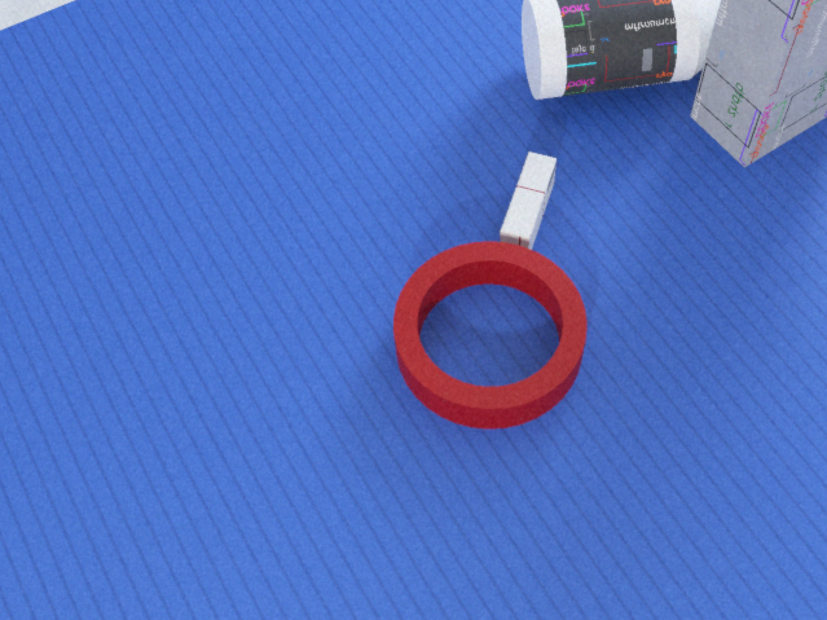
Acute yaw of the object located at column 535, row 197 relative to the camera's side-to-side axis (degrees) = 71
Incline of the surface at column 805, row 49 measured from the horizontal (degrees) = 90
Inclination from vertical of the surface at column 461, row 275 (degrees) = 0
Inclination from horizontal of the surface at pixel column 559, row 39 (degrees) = 37
